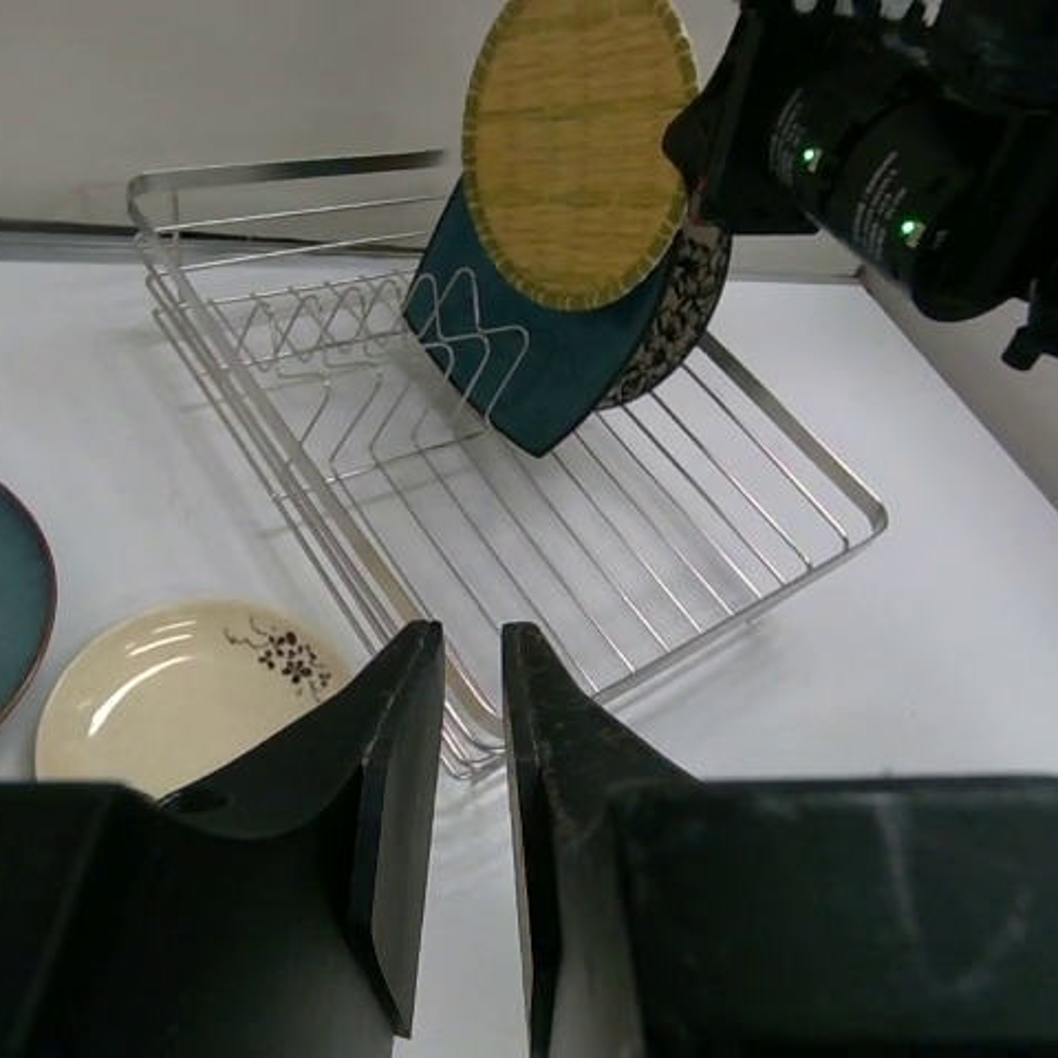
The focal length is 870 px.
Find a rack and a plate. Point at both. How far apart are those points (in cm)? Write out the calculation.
Rack: at (688, 508), depth ≈ 62.7 cm
Plate: at (184, 684), depth ≈ 42.9 cm
Gap in the image plane ≈ 30.9 cm
Depth gap = 62.7 − 42.9 = 19.8 cm
Straight-line distance = √(gap in the image plane² + depth gap²) = √(30.9² + 19.8²) = 36.7 cm
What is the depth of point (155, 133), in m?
0.589
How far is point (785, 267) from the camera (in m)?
0.927
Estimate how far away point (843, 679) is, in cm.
57.3
